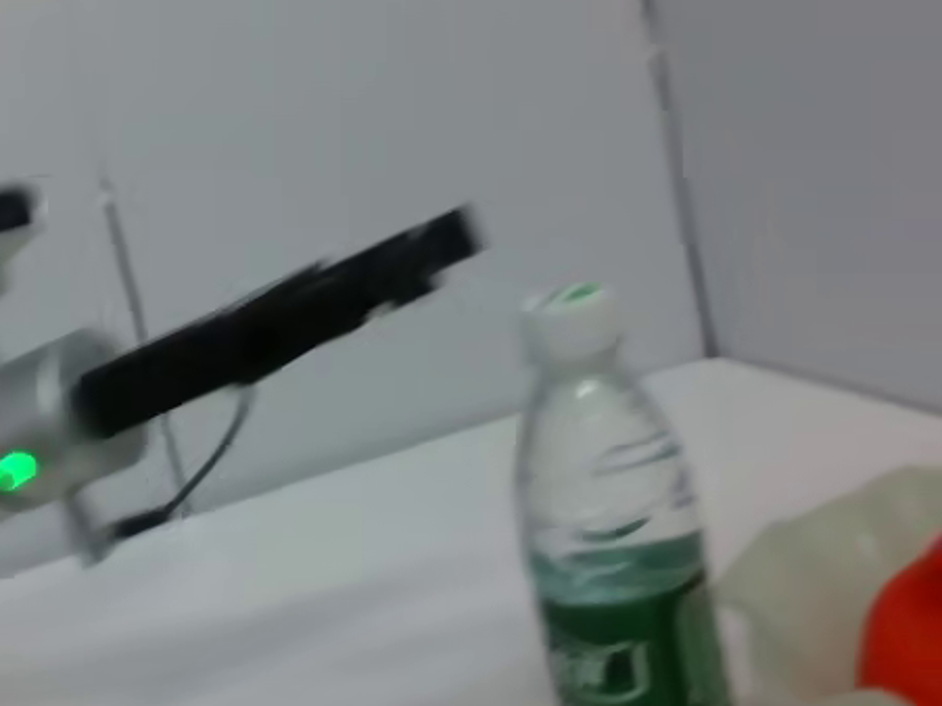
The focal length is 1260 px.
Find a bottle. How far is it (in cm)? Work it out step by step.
Position in the image: (608, 519)
Edge pixels: (525, 555), (699, 520)
Span in the image = sqrt((699 - 525)^2 + (555 - 520)^2) = 177 px
True span: about 5.8 cm
Depth = focal length * true span / span in the image = 1260 * 5.8 / 177 = 41.3 cm
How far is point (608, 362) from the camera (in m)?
0.418
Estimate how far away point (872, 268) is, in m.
0.761
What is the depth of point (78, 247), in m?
0.859
